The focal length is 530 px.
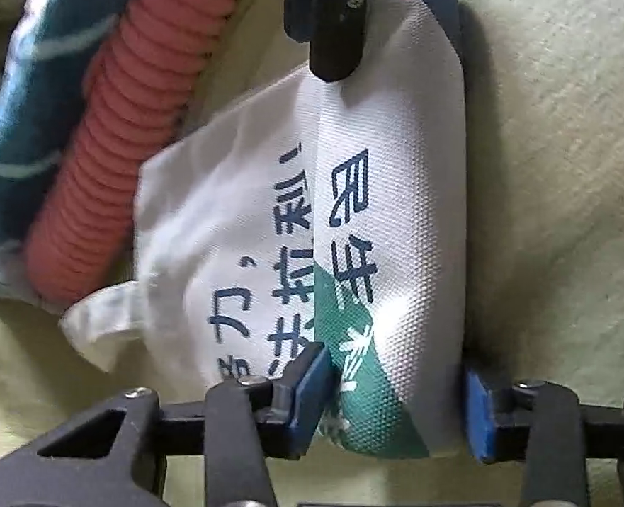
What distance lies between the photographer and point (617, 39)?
131 millimetres

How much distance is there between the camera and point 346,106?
0.577ft

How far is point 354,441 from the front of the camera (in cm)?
12.8

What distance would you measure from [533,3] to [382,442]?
14.9 cm

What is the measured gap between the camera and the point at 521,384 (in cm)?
11.1

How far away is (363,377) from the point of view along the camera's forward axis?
0.130 meters

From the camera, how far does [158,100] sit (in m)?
0.411

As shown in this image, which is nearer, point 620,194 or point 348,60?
point 620,194

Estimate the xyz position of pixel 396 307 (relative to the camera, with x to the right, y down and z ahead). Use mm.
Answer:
(22, 14, 139)

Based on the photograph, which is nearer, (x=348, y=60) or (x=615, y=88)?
(x=615, y=88)

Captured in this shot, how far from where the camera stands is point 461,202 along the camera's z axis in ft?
0.482

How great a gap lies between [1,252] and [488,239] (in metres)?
0.589

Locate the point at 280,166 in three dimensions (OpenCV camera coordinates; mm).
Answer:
(-14, -38, 229)

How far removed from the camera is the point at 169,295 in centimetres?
26.3

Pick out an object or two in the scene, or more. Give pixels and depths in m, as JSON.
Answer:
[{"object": "dark teal patterned cloth", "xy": [67, 9], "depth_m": 0.350}, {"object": "pink ribbed roll", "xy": [144, 86], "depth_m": 0.398}, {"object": "white canvas shopping bag", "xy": [392, 214], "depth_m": 0.150}]

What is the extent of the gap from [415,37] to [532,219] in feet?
0.227

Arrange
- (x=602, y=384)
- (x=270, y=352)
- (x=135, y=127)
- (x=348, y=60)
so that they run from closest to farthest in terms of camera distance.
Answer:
1. (x=602, y=384)
2. (x=348, y=60)
3. (x=270, y=352)
4. (x=135, y=127)

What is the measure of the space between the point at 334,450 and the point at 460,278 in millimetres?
99
